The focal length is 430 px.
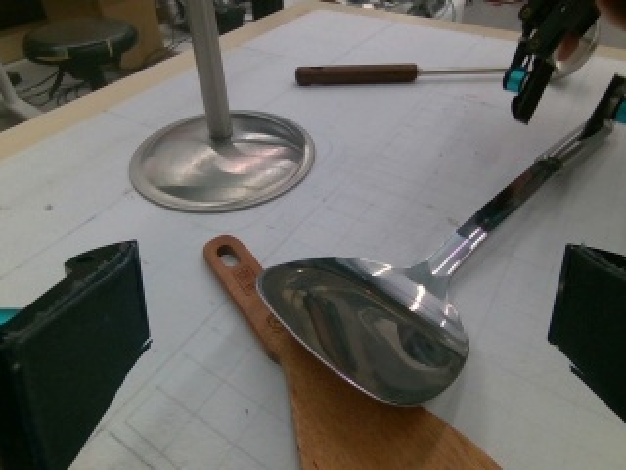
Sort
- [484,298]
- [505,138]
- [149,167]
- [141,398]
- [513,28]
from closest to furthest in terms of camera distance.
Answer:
[141,398]
[484,298]
[149,167]
[505,138]
[513,28]

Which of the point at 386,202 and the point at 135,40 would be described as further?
the point at 135,40

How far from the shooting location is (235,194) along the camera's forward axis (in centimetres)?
30.2

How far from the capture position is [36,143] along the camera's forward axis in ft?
1.194

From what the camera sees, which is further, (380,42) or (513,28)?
(513,28)

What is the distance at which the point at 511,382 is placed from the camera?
202 millimetres

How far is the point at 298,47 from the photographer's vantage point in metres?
0.524

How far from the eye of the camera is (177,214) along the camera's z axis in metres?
0.292

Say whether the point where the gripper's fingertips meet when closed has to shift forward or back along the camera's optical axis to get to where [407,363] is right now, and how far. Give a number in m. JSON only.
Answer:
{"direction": "forward", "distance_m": 0.069}

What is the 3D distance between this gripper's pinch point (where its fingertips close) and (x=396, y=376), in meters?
0.084

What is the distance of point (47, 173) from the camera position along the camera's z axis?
0.330 m

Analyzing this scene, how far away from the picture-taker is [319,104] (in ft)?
1.353

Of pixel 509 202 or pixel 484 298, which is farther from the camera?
pixel 509 202

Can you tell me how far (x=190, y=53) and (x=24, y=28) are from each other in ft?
7.449

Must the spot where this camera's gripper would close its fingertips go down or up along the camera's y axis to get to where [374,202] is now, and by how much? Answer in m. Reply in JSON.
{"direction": "up", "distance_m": 0.030}

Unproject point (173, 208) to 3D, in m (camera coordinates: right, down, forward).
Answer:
(-0.097, -0.018, 0.294)

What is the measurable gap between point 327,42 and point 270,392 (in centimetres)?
46.9

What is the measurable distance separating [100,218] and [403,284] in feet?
0.684

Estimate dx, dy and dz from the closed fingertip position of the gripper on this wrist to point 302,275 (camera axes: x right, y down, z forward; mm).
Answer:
(-13, 12, 91)

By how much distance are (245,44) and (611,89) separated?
1.363ft

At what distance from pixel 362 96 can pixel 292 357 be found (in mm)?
301

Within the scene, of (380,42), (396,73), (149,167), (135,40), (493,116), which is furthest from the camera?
(135,40)

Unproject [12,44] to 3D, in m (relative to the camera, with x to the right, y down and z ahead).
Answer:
(-1.553, -0.987, 2.149)

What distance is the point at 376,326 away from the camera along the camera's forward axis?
0.193 meters

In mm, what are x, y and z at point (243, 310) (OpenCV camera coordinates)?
(-37, 40, 223)

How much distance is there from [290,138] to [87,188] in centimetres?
16.3

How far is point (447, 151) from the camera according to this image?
349 millimetres
